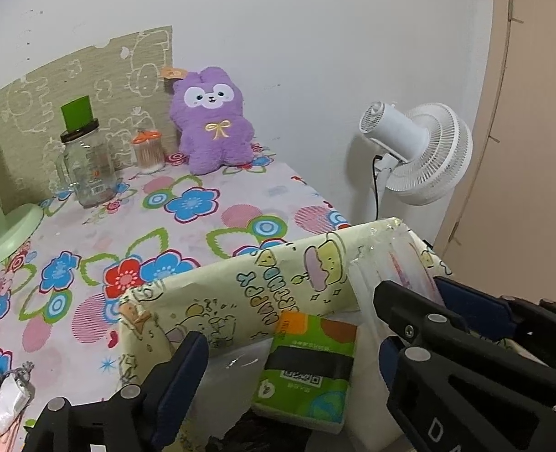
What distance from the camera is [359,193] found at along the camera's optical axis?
885 mm

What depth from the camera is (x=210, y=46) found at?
0.477 meters

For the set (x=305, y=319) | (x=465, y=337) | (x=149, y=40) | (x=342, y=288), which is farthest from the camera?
(x=149, y=40)

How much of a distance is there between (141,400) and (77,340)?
0.747 feet

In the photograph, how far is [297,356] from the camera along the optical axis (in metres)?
0.152

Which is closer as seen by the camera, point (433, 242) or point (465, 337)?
point (465, 337)

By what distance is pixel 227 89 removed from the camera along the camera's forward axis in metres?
0.475

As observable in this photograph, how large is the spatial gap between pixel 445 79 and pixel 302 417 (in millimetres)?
1012

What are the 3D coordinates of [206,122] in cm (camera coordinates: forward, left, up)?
(44.8, 12.3, 18.0)

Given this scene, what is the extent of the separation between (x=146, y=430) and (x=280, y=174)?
0.431 meters

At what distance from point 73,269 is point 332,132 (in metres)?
0.661

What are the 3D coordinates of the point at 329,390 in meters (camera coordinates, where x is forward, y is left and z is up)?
(0.134, -0.028, -0.090)

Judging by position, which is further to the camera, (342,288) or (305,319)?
(342,288)

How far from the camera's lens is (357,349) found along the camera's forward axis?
0.161 m

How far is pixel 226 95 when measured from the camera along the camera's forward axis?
469 millimetres

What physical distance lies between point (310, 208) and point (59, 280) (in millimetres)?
355

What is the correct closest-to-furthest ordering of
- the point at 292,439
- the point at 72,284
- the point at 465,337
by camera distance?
the point at 465,337, the point at 292,439, the point at 72,284

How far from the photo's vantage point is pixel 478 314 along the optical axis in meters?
0.100

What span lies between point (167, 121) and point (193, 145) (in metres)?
0.141

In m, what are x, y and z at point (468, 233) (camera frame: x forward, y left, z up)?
(1.020, -0.825, -0.007)

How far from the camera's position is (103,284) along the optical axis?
10.78 inches

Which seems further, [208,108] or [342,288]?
[208,108]

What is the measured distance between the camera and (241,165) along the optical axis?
495mm
